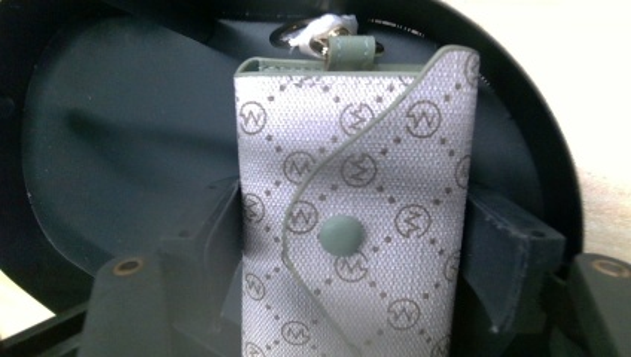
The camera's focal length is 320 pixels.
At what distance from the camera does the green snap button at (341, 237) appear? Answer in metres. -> I'd estimate 0.077 m.
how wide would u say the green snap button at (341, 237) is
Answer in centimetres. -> About 1.1 cm.
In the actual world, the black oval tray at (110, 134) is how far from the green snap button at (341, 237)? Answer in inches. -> Around 6.1 in.
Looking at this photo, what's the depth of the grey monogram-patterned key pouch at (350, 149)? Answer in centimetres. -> It's roughly 7.3 cm from the lens.
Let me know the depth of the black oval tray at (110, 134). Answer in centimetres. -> 17.3 cm.
